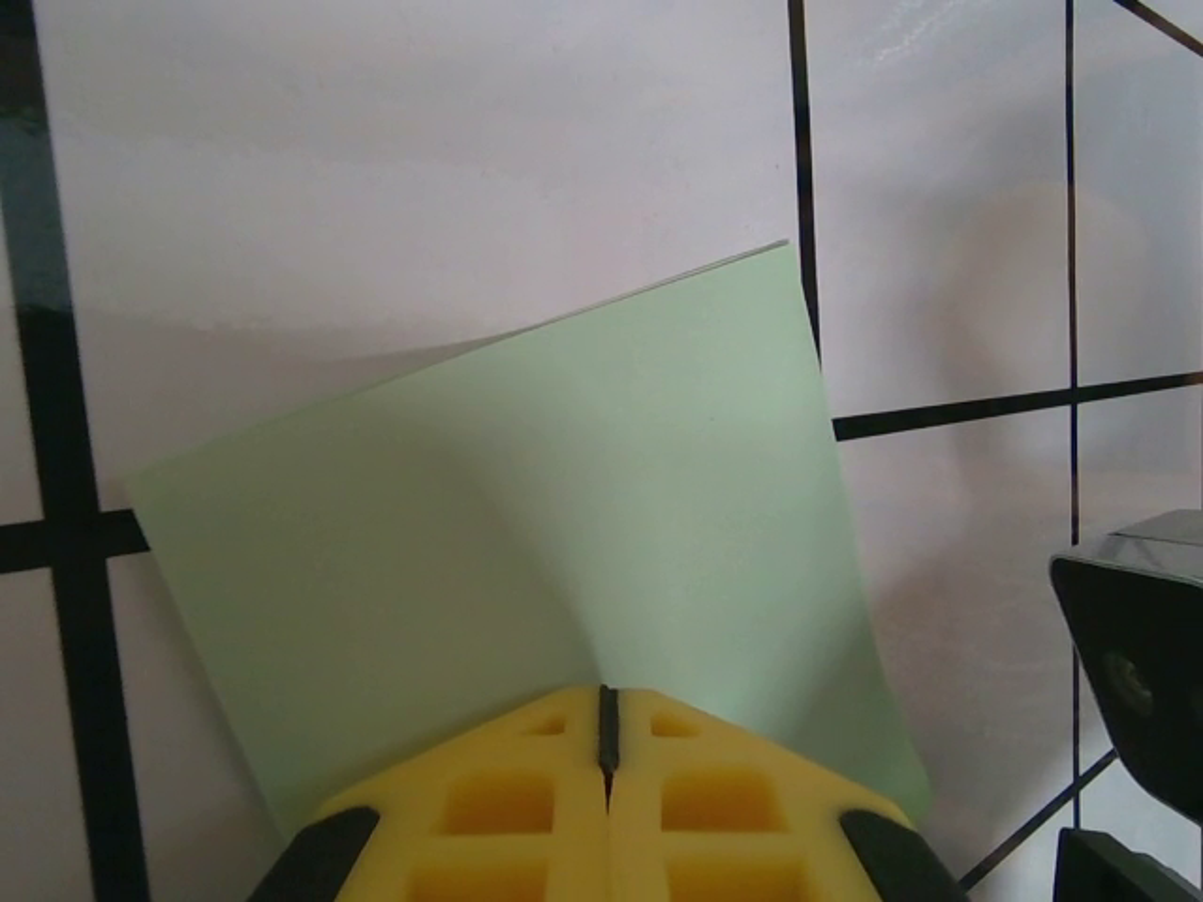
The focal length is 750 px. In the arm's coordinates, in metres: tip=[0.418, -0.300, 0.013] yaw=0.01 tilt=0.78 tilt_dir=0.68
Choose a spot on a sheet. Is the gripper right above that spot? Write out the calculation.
Sheet: at (546, 545)
Where the gripper would land: (593, 718)
Gap right in the picture ≈ -0.008 m
Gap up in the picture ≈ 0.023 m
Picture right, in the arm's axes = (cos(yaw), sin(yaw)) = (cos(0.01), sin(0.01)) = (1.000, 0.010)
Picture up, in the arm's axes = (-sin(yaw), cos(yaw)) = (-0.010, 1.000)
Move = gap right × picture right + gap up × picture up = -0.008 × (1.000, 0.010) + 0.023 × (-0.010, 1.000) = (-0.008, 0.023) m
Target = tip + move = (0.418, -0.300) + (-0.008, 0.023) = (0.410, -0.277) m
Distance to move = √((-0.008)² + 0.023²) = 0.024 m
Lined up (within 0.02 m)? 0.024 ≥ 0.02, so no
